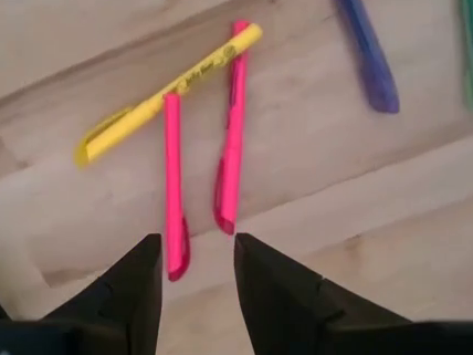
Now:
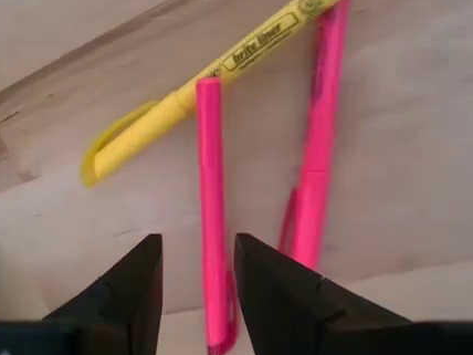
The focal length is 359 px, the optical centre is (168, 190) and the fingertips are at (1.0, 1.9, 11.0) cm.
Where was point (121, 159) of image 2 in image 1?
[108, 147]
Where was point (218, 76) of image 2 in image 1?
[176, 92]
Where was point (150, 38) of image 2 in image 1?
[125, 63]
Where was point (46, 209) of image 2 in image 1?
[40, 189]
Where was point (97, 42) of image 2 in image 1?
[85, 64]
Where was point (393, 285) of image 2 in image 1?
[279, 213]
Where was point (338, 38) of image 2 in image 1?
[243, 69]
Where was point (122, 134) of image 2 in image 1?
[107, 129]
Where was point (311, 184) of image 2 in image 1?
[232, 157]
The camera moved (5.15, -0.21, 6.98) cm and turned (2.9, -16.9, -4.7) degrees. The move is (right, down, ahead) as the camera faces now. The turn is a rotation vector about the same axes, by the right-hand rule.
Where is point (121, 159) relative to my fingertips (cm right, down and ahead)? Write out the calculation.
Match in image 1: (108, 147)
Lens distortion: small
Corrected for the turn = (108, 147) rotated by (-2.9, 16.9, 4.7) degrees = (218, 165)
Disparity in x = 218 − 121 = 97 px
Pixels from centre = 218 − 168 = 50 px
Depth = (focal length × move right − pixels from centre × move ahead) ÷ disparity = (359 × 5.15 − 50 × 6.98) ÷ 97 = (1848.85 − 349) ÷ 97 = 1499.85 ÷ 97 = 15.5 cm
Right of the camera = (x − centre x) × depth ÷ focal length = (121 − 168) × 15.5 ÷ 359 = -2.0 cm
Down from the camera = (y − centre y) × depth ÷ focal length = (159 − 190) × 15.5 ÷ 359 = -1.3 cm
From the fingertips = (right, down, depth) − fingertips = (-2.0, -1.3, 15.5) − (1.0, 1.9, 11.0) = (-3.0, -3.2, 4.5) cm
Between the fingers? no
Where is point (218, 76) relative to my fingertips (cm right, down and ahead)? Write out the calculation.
Match in image 1: (176, 92)
Lens distortion: small
Corrected for the turn = (176, 92) rotated by (-2.9, 16.9, 4.7) degrees = (293, 112)
Disparity in x = 293 − 218 = 75 px
Pixels from centre = 293 − 168 = 125 px
Depth = (focal length × move right − pixels from centre × move ahead) ÷ disparity = (359 × 5.15 − 125 × 6.98) ÷ 75 = (1848.85 − 872.5) ÷ 75 = 976.35 ÷ 75 = 13.0 cm
Right of the camera = (x − centre x) × depth ÷ focal length = (218 − 168) × 13.0 ÷ 359 = 1.8 cm
Down from the camera = (y − centre y) × depth ÷ focal length = (76 − 190) × 13.0 ÷ 359 = -4.1 cm
From the fingertips = (right, down, depth) − fingertips = (1.8, -4.1, 13.0) − (1.0, 1.9, 11.0) = (0.8, -6.0, 2.0) cm
Between the fingers? no
